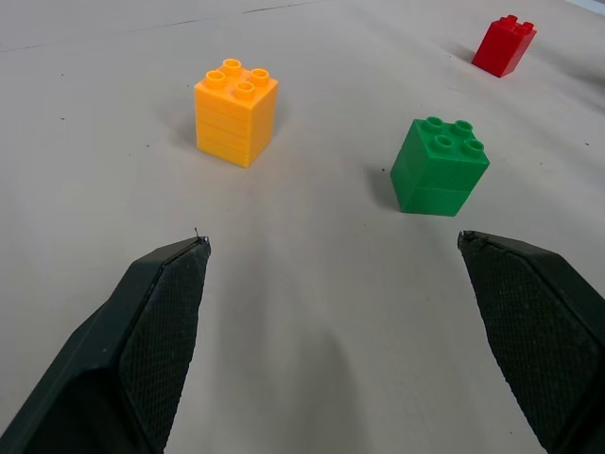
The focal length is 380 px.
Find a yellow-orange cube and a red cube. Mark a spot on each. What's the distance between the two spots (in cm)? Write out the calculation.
Yellow-orange cube: at (236, 98), depth: about 17.3 cm
Red cube: at (507, 40), depth: about 31.2 cm
Offset across the image: about 22.7 cm
Depth offset = 31.2 - 17.3 = 13.9 cm
Straight-line distance = sqrt(offset across the image^2 + depth offset^2) = sqrt(22.7^2 + 13.9^2) = 26.6 cm
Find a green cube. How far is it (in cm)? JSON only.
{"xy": [441, 161], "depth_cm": 16.8}
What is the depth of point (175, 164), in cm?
19.0
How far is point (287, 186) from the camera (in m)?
0.192
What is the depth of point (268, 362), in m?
0.128
